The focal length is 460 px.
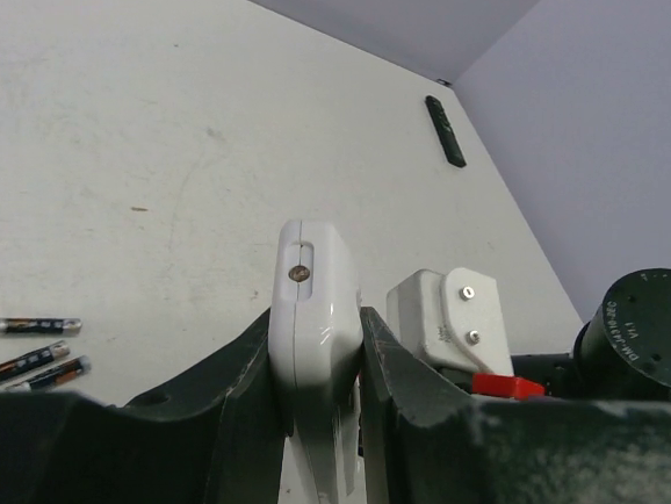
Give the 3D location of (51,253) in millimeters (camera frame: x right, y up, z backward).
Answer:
(-187, -1, -299)

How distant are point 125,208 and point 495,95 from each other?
80.8 centimetres

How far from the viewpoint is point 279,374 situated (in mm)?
101

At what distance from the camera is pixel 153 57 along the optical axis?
451 millimetres

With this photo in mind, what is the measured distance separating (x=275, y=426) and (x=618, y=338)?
139 mm

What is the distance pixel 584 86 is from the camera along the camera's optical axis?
0.80m

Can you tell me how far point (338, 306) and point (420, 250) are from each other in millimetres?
483

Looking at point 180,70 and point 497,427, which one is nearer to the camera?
point 497,427

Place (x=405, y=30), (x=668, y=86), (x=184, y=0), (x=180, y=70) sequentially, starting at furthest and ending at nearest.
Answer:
(x=405, y=30), (x=668, y=86), (x=184, y=0), (x=180, y=70)

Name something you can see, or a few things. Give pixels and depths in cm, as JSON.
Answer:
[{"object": "white plastic remote", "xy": [309, 270], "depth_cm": 11.0}]

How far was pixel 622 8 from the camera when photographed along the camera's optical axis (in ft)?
2.49

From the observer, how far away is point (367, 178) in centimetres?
58.3

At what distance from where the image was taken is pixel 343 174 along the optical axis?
55.4 centimetres

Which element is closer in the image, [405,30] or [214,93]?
[214,93]

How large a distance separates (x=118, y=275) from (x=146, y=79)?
0.21 m

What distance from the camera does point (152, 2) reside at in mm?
492

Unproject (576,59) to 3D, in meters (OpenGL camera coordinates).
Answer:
(0.432, 0.344, -0.813)

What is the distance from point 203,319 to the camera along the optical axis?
34.2 cm
